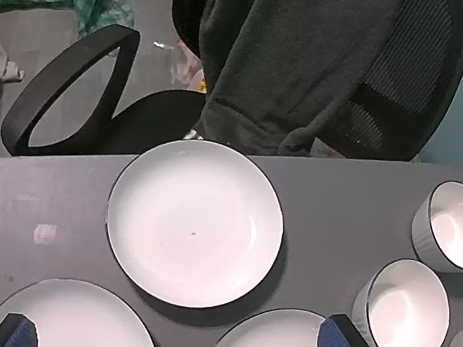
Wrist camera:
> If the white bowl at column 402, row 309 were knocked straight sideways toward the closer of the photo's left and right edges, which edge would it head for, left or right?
right
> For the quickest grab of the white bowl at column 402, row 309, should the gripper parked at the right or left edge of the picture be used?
right
